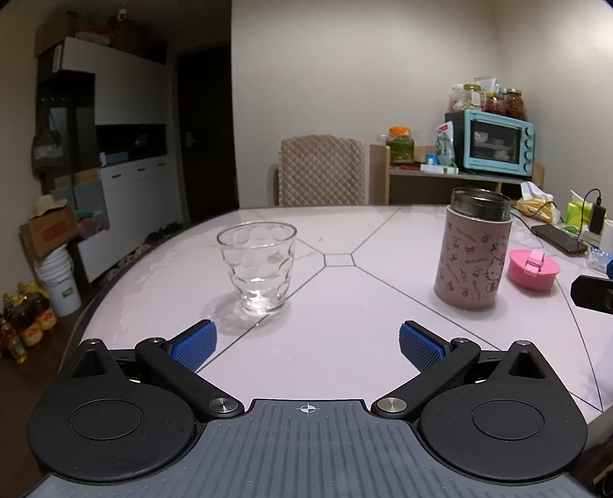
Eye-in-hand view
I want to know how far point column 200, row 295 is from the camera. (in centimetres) 35.6 centimetres
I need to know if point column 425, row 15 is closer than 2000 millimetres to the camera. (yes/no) Yes
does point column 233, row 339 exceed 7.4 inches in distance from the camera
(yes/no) Yes
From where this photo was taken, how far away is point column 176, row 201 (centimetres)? 288.6 centimetres
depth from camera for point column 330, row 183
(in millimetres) 1378 millimetres
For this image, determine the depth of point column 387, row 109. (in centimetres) 136.7 centimetres
